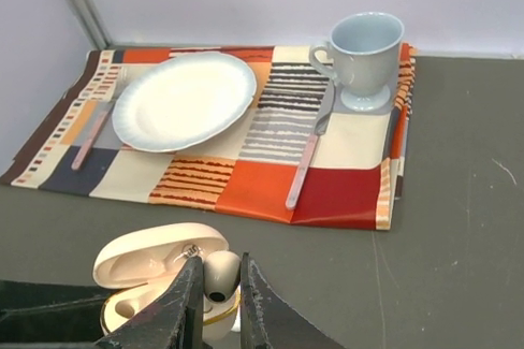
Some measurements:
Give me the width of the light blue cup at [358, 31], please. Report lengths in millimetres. 102 millimetres
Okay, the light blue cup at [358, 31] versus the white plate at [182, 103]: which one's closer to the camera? The light blue cup
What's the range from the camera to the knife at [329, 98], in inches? 22.7 inches
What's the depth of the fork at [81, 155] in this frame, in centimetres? 61.9 centimetres
